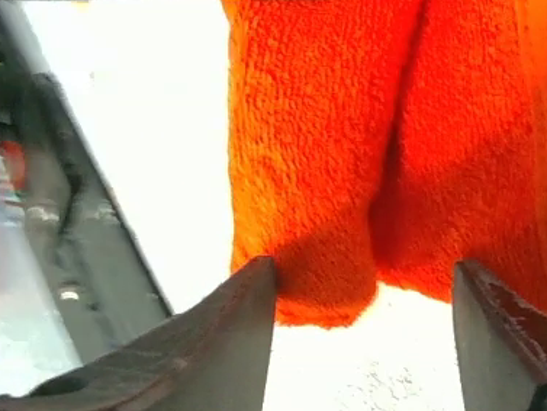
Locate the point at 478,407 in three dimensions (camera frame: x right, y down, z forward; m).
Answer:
(0.037, 0.037, 0.110)

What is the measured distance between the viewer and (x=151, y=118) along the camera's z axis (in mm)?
292

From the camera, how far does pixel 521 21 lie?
0.120m

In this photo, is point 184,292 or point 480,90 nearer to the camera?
point 480,90

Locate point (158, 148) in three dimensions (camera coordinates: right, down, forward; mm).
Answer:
(-50, -25, 292)

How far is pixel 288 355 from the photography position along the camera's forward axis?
0.796 ft

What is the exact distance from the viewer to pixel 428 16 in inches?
5.59

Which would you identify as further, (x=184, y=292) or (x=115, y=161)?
(x=115, y=161)

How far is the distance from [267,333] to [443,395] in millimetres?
78

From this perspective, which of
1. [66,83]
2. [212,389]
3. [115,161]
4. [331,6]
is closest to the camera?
[212,389]

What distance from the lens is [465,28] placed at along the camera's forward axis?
0.132 metres

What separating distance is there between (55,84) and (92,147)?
0.050 meters

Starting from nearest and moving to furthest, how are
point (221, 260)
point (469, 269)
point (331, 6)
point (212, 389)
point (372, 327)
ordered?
point (212, 389) < point (469, 269) < point (331, 6) < point (372, 327) < point (221, 260)

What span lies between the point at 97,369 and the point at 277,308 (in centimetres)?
8.0

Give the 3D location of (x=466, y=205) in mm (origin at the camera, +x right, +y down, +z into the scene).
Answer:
(45, 0, 141)

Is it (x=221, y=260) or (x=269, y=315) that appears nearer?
(x=269, y=315)

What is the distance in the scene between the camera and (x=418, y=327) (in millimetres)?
187

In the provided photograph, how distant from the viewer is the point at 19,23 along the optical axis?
1.289 feet

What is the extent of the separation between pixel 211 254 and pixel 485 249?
153 millimetres

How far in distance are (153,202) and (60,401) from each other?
238 millimetres

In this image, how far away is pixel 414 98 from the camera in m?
0.148

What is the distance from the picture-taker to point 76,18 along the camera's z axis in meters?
0.334

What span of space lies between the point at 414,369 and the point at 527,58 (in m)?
0.108
